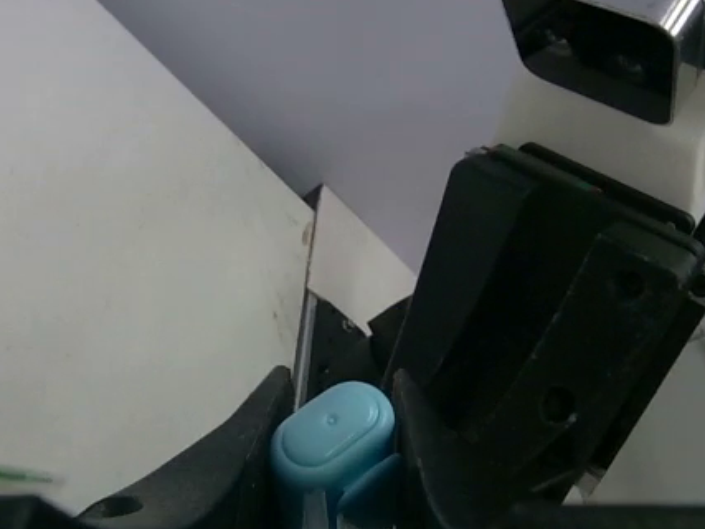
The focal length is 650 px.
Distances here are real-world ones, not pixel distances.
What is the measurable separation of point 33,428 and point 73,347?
6.2 centimetres

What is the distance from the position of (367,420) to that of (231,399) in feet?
1.294

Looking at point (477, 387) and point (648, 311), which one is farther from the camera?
point (477, 387)

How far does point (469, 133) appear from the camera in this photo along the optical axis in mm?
751

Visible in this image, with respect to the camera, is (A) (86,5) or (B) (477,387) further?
(A) (86,5)

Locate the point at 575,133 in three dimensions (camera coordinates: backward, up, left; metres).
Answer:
(-0.168, 0.034, -0.058)

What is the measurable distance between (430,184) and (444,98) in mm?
109

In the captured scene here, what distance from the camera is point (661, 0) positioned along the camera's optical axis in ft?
0.403

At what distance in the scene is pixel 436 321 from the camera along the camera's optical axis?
167mm

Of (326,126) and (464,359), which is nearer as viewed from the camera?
(464,359)

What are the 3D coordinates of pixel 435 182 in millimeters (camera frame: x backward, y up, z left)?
(-790, 99, -101)

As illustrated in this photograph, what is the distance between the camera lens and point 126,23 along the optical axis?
0.676 meters

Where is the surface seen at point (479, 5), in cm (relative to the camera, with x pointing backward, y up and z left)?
(-66.7, 26.3, -13.0)

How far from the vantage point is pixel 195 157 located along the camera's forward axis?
621 millimetres

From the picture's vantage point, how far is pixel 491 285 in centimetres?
16.1

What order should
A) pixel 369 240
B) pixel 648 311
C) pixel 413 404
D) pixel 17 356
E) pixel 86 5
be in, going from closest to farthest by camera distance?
pixel 413 404 < pixel 648 311 < pixel 17 356 < pixel 86 5 < pixel 369 240

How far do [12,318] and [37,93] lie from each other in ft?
0.658

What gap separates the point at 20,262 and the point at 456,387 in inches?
12.85

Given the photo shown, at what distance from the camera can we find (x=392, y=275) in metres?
0.829

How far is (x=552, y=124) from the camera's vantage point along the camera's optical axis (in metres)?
0.173

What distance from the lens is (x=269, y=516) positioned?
0.103 metres

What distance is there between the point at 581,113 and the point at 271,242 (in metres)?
0.505

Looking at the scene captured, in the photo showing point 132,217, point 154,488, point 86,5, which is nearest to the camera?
point 154,488
